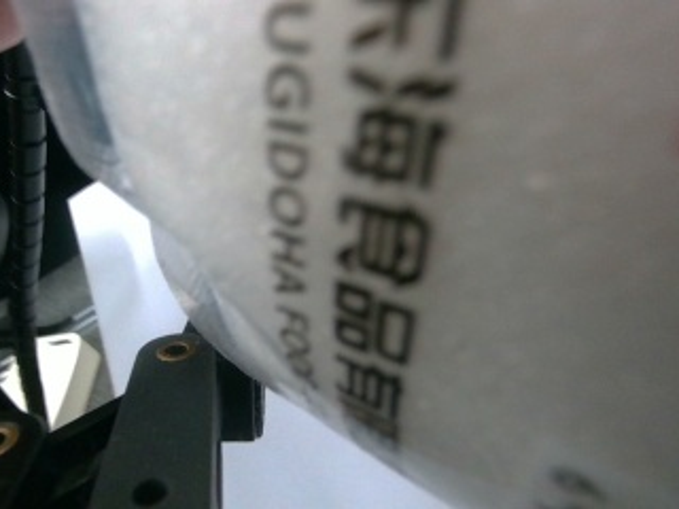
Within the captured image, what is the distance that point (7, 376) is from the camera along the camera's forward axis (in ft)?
3.598

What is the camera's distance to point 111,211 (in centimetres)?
33.7

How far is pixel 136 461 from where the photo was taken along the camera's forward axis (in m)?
0.062

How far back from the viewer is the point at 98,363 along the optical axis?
1.131m

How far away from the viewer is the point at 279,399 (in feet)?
0.705

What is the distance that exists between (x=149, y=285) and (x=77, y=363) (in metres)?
0.952

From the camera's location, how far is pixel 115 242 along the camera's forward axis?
315mm

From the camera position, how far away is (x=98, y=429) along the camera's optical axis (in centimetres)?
7.8

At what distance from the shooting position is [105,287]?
293 mm

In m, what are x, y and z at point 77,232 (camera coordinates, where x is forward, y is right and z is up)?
(0.335, -0.201, 0.017)

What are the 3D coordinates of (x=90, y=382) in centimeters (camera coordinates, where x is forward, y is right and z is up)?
(108.0, -61.4, -31.7)
